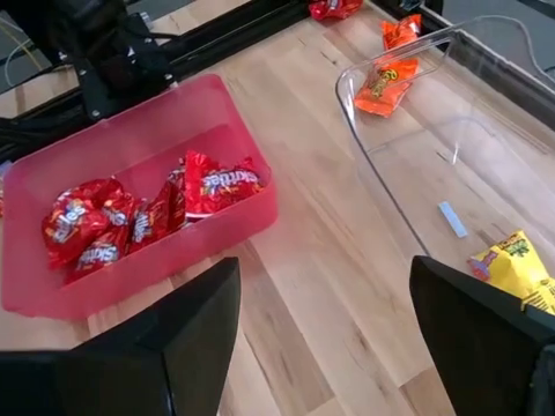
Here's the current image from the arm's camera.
### If this photo were mirrored by mistake, on which side of the yellow candy packet at (505, 266) would the shiny red candy packet at (217, 185) appear, right or left?
Right

### Which arrow key, left or right, moves a cursor on this image from the yellow candy packet at (505, 266) toward the shiny red candy packet at (217, 185)?
Left

### Suppose a depth sensor read the yellow candy packet at (505, 266) as exactly as far away as the orange packet at (383, 91), and the reading for the orange packet at (383, 91) was accurate. Was the reading for the yellow candy packet at (505, 266) too high or too low?
Too high

### If the yellow candy packet at (505, 266) were picked up and set down right beside the orange packet at (383, 91), would it have moved mostly toward the camera or away from the camera?
Away from the camera

